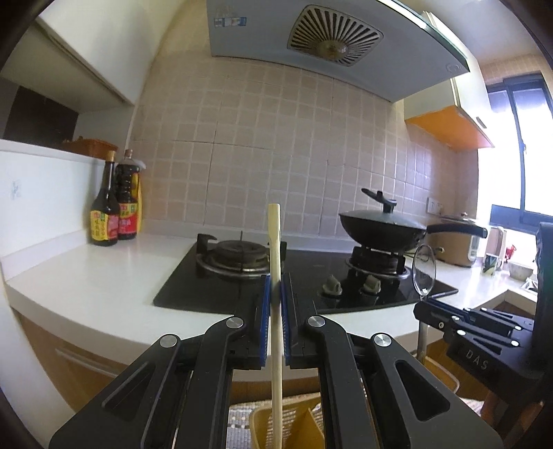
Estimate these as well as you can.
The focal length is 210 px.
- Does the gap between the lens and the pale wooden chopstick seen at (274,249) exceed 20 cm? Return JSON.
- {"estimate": false}
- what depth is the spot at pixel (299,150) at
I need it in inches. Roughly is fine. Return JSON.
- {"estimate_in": 31}
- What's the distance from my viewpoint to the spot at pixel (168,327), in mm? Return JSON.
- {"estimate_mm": 224}
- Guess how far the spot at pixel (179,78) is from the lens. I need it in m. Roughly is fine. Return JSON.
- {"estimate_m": 0.63}
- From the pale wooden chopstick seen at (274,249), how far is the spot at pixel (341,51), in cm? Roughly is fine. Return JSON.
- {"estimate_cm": 78}
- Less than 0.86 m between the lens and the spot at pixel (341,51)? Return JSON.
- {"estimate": true}
